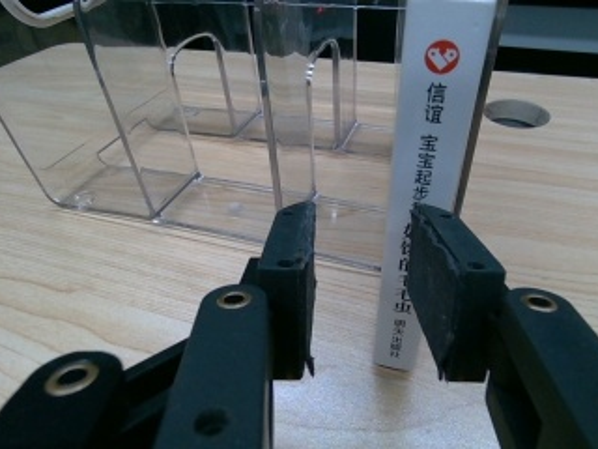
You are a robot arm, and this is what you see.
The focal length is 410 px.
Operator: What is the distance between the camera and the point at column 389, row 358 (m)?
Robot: 0.156 m
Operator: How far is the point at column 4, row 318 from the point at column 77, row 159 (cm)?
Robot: 11.4 cm
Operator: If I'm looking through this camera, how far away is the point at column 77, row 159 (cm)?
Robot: 27.5 cm
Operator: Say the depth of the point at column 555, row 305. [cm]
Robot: 6.5 cm
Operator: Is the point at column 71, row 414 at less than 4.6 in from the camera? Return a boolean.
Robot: True
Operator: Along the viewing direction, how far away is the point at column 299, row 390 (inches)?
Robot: 6.2 in
